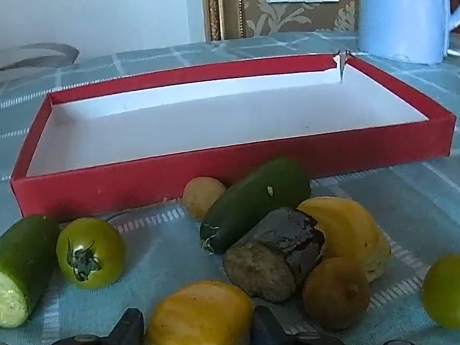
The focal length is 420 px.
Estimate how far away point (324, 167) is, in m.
0.26
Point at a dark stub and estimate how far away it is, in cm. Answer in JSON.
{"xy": [273, 261], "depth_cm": 17.0}
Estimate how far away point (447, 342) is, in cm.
15.0
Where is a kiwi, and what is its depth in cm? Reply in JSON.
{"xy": [337, 294], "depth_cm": 15.8}
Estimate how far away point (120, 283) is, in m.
0.20
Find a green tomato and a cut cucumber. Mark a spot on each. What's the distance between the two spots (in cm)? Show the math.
Green tomato: pixel (91, 252), depth ≈ 18.3 cm
Cut cucumber: pixel (16, 269), depth ≈ 17.3 cm
Gap in the image plane ≈ 3.4 cm
Depth gap = 18.3 − 17.3 = 1.0 cm
Straight-line distance = √(gap in the image plane² + depth gap²) = √(3.4² + 1.0²) = 3.5 cm
